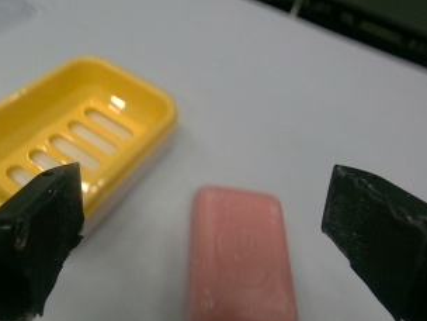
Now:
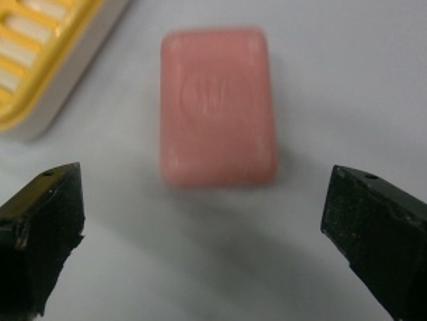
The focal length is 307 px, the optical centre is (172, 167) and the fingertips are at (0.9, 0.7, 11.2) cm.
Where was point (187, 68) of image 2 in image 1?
[221, 217]
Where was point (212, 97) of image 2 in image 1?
[242, 246]
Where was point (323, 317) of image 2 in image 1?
out of view
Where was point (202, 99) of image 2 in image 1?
[234, 246]
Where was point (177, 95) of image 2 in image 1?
[212, 239]
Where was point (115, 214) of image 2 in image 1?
out of view
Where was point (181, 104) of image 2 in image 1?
[216, 248]
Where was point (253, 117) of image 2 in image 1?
[277, 271]
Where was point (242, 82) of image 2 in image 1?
[266, 238]
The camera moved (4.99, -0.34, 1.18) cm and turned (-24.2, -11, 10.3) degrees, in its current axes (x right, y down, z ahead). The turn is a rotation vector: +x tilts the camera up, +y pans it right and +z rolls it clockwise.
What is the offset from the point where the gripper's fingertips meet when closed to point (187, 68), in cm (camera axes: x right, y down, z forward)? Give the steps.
In image 1: (221, 217)
Lens distortion: small
Without the rotation = (221, 217) rotated by (24.2, 11, -10.3) degrees = (284, 68)
Shift in x = 284 - 187 = 97 px
Pixels from centre = 284 - 172 = 112 px
Depth = (focal length * move right - pixels from centre * move ahead) / shift = (307 * 4.99 - 112 * 1.18) / 97 = (1531.93 - 132.16) / 97 = 1399.77 / 97 = 14.4 cm
Right of the camera = (x - centre x) * depth / focal length = (187 - 172) * 14.4 / 307 = 0.7 cm
Down from the camera = (y - centre y) * depth / focal length = (68 - 167) * 14.4 / 307 = -4.6 cm
From the fingertips = (right, down, depth) - fingertips = (0.7, -4.6, 14.4) - (0.9, 0.7, 11.2) = (-0.2, -5.3, 3.2) cm
Between the fingers? no
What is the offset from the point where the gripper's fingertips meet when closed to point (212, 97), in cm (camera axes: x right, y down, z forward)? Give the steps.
In image 1: (242, 246)
Lens distortion: small
Without the rotation = (242, 246) rotated by (24.2, 11, -10.3) degrees = (309, 95)
Shift in x = 309 - 212 = 97 px
Pixels from centre = 309 - 172 = 137 px
Depth = (focal length * move right - pixels from centre * move ahead) / shift = (307 * 4.99 - 137 * 1.18) / 97 = (1531.93 - 161.66) / 97 = 1370.27 / 97 = 14.1 cm
Right of the camera = (x - centre x) * depth / focal length = (212 - 172) * 14.1 / 307 = 1.8 cm
Down from the camera = (y - centre y) * depth / focal length = (97 - 167) * 14.1 / 307 = -3.2 cm
From the fingertips = (right, down, depth) - fingertips = (1.8, -3.2, 14.1) - (0.9, 0.7, 11.2) = (0.9, -3.9, 2.9) cm
Between the fingers? no
